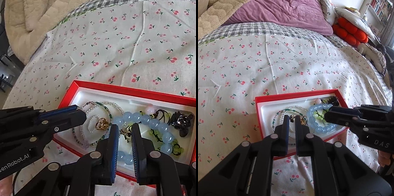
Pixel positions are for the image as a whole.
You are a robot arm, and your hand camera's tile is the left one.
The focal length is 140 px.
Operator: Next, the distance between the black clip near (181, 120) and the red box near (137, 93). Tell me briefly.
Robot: Around 0.058m.
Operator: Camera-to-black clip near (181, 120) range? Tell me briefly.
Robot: 0.115m or so.
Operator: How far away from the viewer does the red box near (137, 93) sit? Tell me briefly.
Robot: It's about 0.152m away.
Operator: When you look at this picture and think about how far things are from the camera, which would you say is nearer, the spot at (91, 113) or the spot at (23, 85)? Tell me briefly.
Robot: The spot at (91, 113) is the nearer one.
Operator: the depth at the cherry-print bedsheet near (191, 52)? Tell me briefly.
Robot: Close to 0.174m.
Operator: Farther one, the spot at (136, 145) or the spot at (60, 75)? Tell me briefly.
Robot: It would be the spot at (60, 75).
